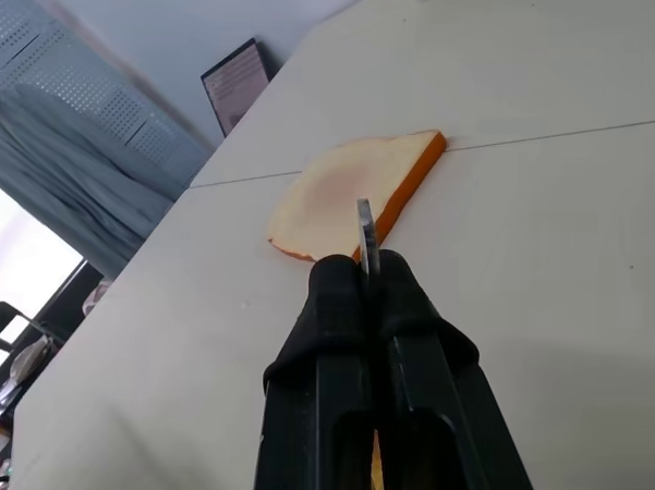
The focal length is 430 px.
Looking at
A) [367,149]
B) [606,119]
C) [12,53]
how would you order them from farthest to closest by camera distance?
[12,53] → [367,149] → [606,119]

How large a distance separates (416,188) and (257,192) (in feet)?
0.717

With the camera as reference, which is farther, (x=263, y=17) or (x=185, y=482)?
(x=263, y=17)

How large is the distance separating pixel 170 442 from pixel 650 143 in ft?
0.977

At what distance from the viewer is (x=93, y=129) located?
1.318m

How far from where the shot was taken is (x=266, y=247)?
34.6 cm

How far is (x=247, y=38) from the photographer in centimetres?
91.0

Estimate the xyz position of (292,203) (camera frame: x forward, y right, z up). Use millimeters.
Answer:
(337, -27, 33)

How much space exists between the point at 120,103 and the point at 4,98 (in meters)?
0.309

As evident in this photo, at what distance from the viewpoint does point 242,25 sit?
88.6 cm

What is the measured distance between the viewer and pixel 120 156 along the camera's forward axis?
1.372m

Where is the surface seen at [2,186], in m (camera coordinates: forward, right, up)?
(1.215, -0.950, 0.171)

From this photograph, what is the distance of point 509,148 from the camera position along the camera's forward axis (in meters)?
0.230

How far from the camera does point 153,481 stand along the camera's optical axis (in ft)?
0.837

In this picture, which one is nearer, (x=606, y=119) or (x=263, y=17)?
(x=606, y=119)

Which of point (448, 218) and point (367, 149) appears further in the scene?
point (367, 149)

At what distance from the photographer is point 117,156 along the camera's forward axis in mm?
1368

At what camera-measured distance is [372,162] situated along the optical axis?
0.962 ft

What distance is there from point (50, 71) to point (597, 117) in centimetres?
148.4

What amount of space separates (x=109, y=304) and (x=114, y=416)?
25.4cm

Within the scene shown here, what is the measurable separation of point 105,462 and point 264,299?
169 millimetres

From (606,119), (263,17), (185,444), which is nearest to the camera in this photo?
(606,119)

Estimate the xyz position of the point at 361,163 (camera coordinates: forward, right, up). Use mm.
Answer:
(302, 23, 57)
